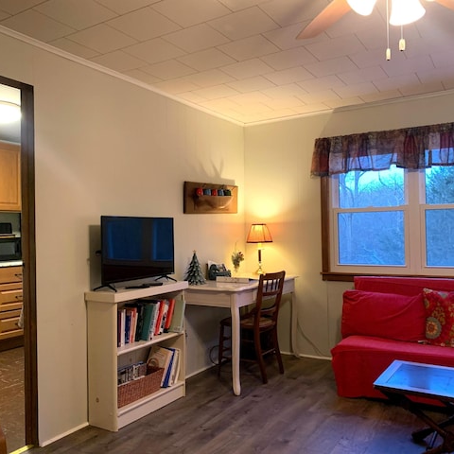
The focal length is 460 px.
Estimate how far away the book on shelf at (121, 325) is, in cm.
310.5
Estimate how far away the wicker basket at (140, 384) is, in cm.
321.1
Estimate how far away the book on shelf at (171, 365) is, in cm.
348.0
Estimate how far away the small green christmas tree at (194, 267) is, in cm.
398.2
